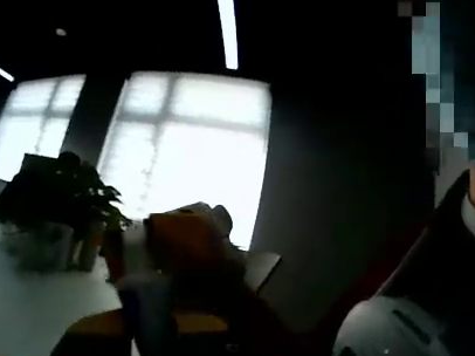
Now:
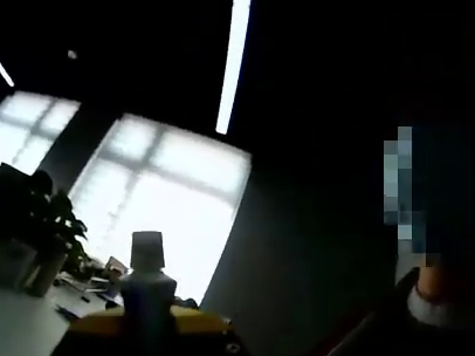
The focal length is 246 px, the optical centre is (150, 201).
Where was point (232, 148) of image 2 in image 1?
[248, 81]
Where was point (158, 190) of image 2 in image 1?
[184, 137]
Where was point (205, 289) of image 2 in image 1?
[252, 228]
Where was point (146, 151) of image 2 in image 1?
[164, 102]
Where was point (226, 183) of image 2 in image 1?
[250, 117]
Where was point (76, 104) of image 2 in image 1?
[81, 77]
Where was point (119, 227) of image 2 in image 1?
[153, 183]
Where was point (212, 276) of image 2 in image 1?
[257, 214]
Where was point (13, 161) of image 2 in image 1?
[35, 148]
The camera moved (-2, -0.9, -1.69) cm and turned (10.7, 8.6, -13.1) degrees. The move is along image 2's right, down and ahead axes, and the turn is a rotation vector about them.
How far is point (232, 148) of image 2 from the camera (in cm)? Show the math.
Match in image 1: (248, 81)
Lens distortion: too large to triangulate
Depth ~ 294.0 cm
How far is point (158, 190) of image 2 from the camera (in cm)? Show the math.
Match in image 1: (184, 137)
Lens distortion: small
Without the rotation = (184, 137) rotated by (-10.7, -8.6, 13.1) degrees = (155, 189)
Disparity in x = 155 - 158 = -3 px, too small to triangulate
Depth ~ 281.3 cm
